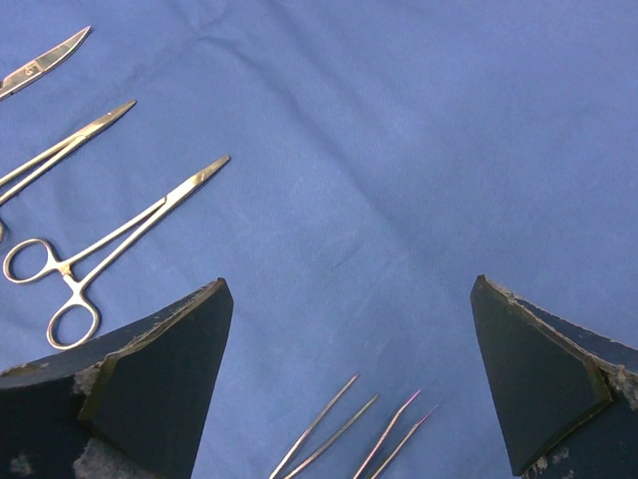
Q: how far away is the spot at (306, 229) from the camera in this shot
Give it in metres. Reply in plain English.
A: The estimated depth of the spot at (306, 229) from the camera is 0.25 m.
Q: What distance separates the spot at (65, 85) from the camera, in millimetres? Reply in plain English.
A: Looking through the camera, the spot at (65, 85) is about 281 mm away.
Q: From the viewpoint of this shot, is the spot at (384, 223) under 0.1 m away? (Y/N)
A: N.
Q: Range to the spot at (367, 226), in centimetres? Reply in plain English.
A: The spot at (367, 226) appears at a camera distance of 25 cm.
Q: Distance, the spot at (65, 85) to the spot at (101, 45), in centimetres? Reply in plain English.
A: Measured point to point, the spot at (65, 85) and the spot at (101, 45) are 3 cm apart.
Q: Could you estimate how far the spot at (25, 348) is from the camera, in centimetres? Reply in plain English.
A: In camera coordinates, the spot at (25, 348) has a depth of 25 cm.
